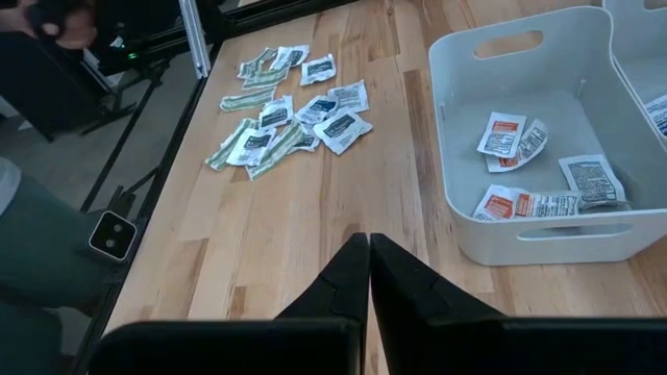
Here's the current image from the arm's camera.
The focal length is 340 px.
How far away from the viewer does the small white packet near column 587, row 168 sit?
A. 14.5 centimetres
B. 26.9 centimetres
B
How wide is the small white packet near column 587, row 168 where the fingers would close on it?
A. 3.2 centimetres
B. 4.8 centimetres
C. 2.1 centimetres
A
